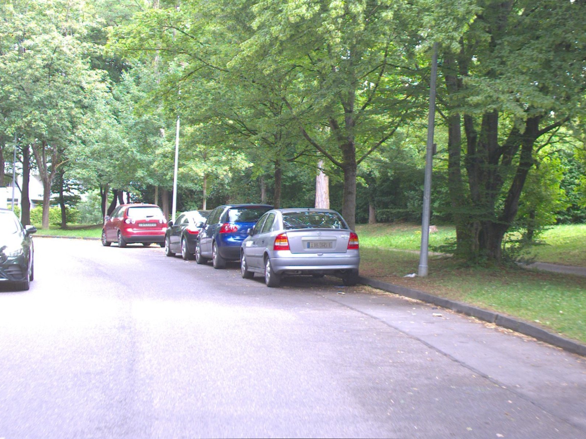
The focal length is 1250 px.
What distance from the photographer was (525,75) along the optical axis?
1845cm

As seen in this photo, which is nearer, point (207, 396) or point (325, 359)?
point (207, 396)

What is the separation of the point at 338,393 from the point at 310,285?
43.9 feet

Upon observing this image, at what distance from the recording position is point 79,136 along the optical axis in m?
68.4

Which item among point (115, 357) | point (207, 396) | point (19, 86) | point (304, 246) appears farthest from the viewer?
point (19, 86)

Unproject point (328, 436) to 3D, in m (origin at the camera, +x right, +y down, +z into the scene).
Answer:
(0.23, 1.42, 8.23)

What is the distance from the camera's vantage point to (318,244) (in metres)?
22.3

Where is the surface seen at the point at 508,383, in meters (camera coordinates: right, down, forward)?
(1.86, 1.41, 10.82)

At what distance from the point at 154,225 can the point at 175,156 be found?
1197 centimetres

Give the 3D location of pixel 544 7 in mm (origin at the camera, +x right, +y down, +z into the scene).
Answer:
(4384, -3670, 21839)

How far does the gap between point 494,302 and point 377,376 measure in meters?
6.35

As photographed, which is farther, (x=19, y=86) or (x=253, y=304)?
(x=19, y=86)

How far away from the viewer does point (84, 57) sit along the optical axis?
215ft

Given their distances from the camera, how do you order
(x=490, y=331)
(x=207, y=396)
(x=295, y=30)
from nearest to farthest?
(x=207, y=396) → (x=490, y=331) → (x=295, y=30)

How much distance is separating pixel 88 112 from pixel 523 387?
59020mm

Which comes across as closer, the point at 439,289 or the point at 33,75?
the point at 439,289

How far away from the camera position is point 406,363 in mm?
12037

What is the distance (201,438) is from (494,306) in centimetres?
909

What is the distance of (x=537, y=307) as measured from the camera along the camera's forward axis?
51.8 feet

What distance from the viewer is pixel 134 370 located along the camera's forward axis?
1118 cm

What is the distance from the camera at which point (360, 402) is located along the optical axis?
9.57m

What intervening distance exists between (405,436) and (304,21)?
10678mm

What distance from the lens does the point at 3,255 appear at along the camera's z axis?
21.5m
